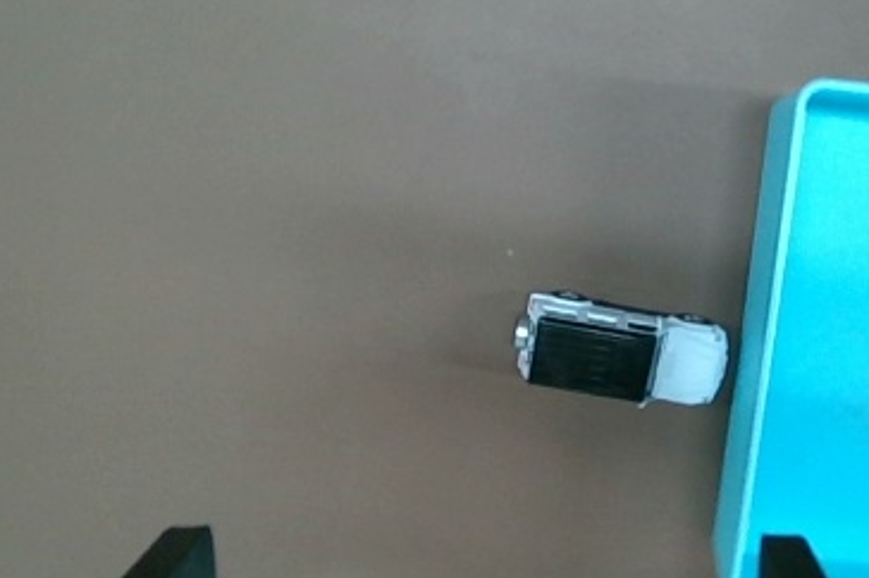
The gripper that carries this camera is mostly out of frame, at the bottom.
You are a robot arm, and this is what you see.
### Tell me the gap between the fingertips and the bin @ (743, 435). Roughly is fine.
372 millimeters in a straight line.

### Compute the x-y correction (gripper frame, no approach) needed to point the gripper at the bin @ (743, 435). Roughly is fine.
The gripper should go 117 millimeters to the right and 99 millimeters down.

